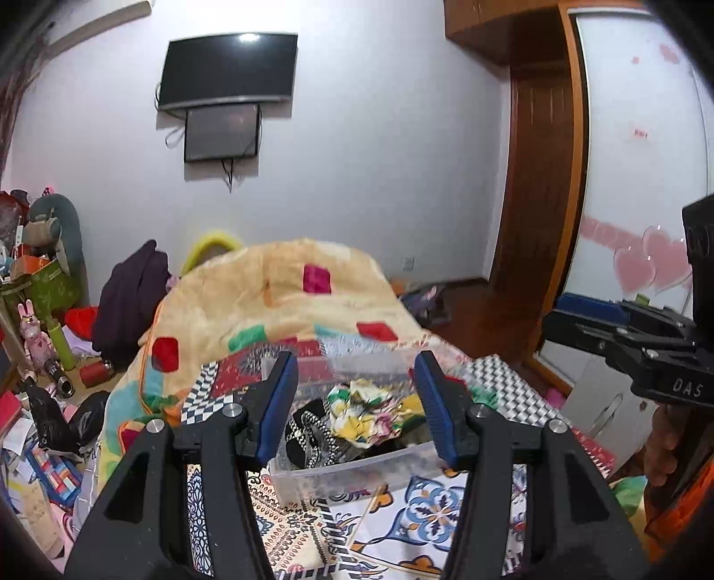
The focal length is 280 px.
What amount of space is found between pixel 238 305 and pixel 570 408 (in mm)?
1110

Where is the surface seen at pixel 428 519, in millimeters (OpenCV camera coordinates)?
(73, 237, 199)

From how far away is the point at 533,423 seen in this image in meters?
0.325

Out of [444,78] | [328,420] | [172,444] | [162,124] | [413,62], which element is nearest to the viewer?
[172,444]

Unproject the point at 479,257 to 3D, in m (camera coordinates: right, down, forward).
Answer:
(1.093, -0.274, 2.287)

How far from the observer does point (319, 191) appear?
1.523 metres

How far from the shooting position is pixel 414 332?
68.7cm

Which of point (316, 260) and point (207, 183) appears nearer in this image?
point (316, 260)

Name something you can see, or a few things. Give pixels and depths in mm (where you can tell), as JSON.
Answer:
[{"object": "wooden wardrobe", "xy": [535, 178], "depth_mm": 1664}, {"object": "dark garment", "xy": [130, 290], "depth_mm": 606}, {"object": "floral cloth", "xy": [366, 412], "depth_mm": 248}, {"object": "TV", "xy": [227, 69], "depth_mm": 947}, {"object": "clear plastic bin", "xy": [348, 480]}, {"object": "folded cream blanket", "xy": [277, 294], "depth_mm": 726}]

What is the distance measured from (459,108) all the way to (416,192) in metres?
0.783

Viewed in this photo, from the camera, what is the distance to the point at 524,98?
1.521m

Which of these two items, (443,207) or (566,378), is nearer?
(566,378)

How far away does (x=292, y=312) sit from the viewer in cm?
66.1

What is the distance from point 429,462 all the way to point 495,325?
176.4cm

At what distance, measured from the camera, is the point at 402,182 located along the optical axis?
1.699 meters

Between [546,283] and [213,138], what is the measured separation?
2.349 m

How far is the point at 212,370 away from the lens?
45.7cm

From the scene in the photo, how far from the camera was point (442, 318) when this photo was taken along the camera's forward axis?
5.599 ft
